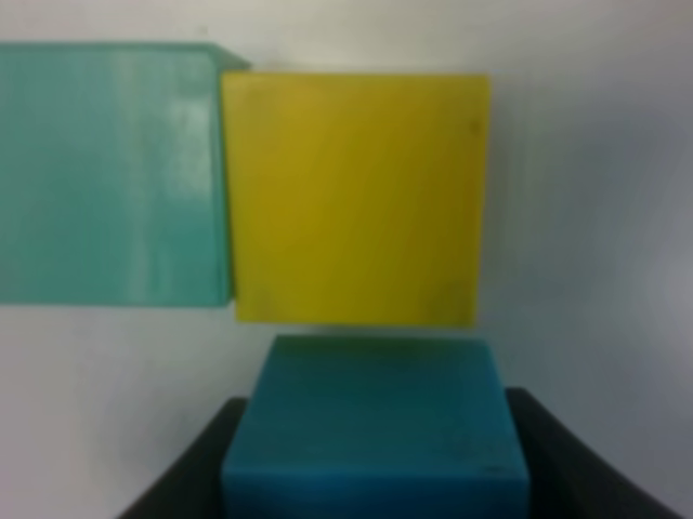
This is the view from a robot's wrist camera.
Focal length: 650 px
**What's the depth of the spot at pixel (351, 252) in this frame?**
101 mm

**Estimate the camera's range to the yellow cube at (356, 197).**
99 mm

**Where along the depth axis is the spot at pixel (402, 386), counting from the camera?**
116 mm

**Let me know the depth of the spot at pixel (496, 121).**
135 mm

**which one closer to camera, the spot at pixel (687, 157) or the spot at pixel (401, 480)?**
the spot at pixel (401, 480)

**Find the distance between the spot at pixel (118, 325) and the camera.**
145 mm

